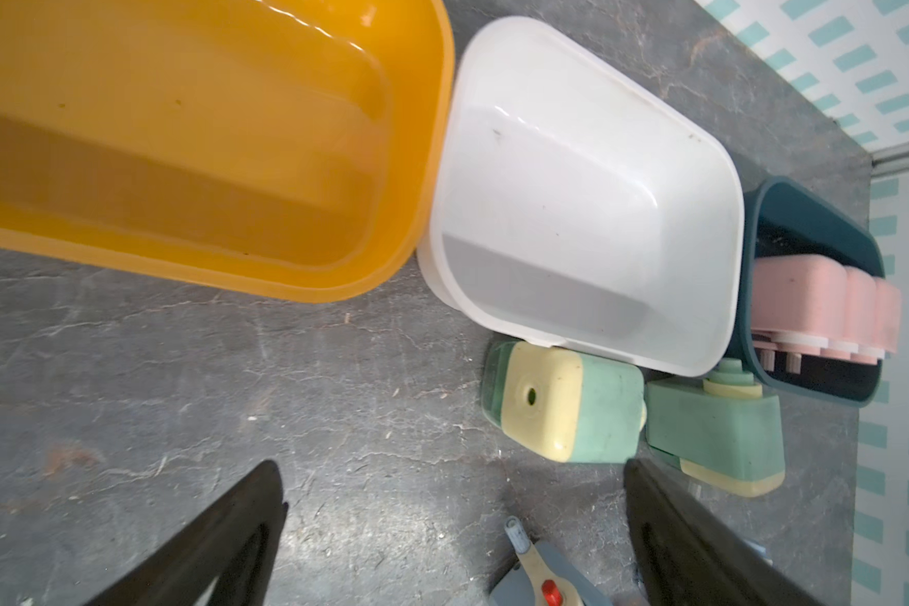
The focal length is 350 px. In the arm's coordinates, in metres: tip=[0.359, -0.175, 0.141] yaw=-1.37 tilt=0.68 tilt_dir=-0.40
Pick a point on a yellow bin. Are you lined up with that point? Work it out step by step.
Yellow bin: at (217, 147)
Going straight down, the gripper lands at: (363, 391)
Gap right in the picture ~ -0.078 m
Gap up in the picture ~ 0.126 m
Picture right, in the arm's axes = (cos(yaw), sin(yaw)) = (cos(-1.37), sin(-1.37)) = (0.199, -0.980)
Picture up, in the arm's axes = (-sin(yaw), cos(yaw)) = (0.980, 0.199)
Move = gap right * picture right + gap up * picture up = -0.078 * (0.199, -0.980) + 0.126 * (0.980, 0.199) = (0.108, 0.102) m
Goal = tip + move = (0.359, -0.175) + (0.108, 0.102) = (0.467, -0.073) m
Distance to move = sqrt(0.108**2 + 0.102**2) = 0.149 m
Lined up (within 0.02 m)? 0.149 >= 0.02, so no
